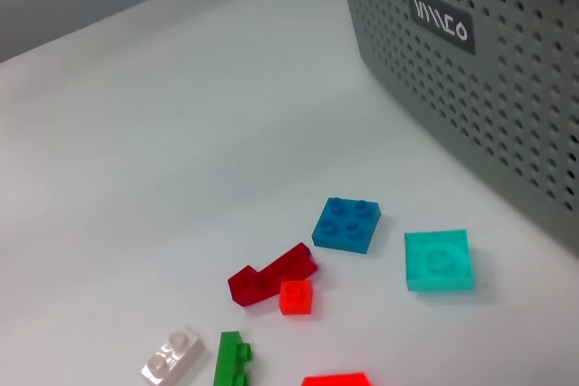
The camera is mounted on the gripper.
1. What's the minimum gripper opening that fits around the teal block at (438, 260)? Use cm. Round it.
Somewhere near 3 cm.
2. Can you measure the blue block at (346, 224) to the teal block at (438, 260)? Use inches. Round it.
approx 2 in
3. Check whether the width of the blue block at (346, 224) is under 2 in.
Yep
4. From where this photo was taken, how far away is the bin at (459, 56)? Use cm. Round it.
The bin at (459, 56) sits about 30 cm away.
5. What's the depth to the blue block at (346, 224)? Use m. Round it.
Estimated at 0.34 m.
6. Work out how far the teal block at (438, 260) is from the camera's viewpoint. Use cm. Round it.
31 cm from the camera.
